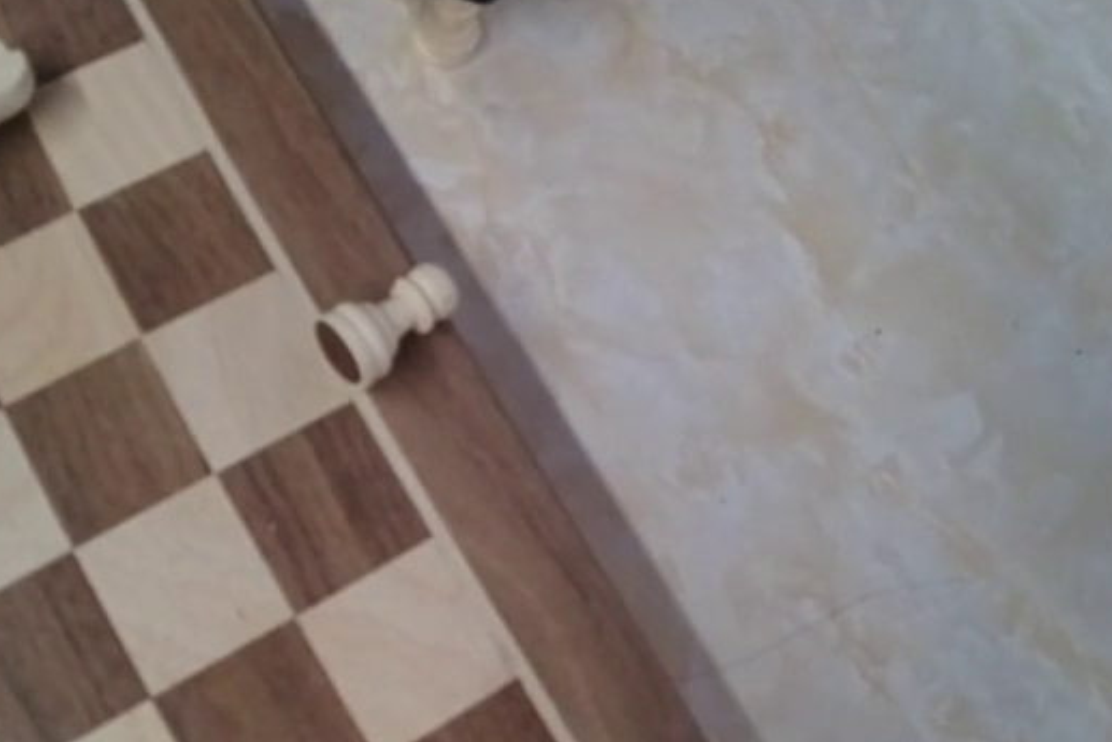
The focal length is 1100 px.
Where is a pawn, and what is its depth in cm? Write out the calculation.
Pixel: (360, 334)
Edge pixels: (329, 362), (453, 280)
Apparent span = sqrt((453 - 329)^2 + (362 - 280)^2) = 149 px
True span ≈ 2.9 cm
Depth = focal length * true span / apparent span = 1100 * 2.9 / 149 = 21.4 cm
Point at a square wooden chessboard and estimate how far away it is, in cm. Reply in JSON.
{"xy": [173, 618], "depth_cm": 19.3}
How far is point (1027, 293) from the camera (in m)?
0.28
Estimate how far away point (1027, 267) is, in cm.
28.0
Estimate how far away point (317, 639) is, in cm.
19.7
